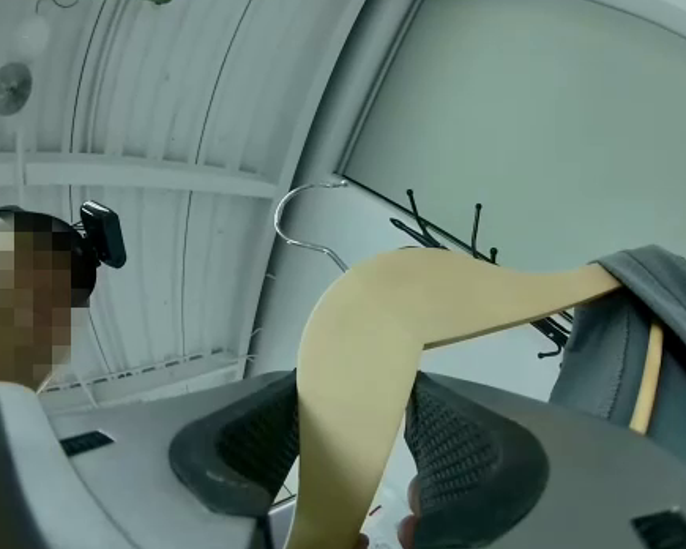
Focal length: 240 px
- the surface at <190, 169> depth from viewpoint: 44 inches
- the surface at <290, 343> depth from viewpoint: 72 inches
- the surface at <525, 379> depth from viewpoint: 31 inches
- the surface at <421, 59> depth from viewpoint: 40 inches
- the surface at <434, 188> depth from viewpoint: 44 inches
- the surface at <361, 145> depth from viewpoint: 55 inches
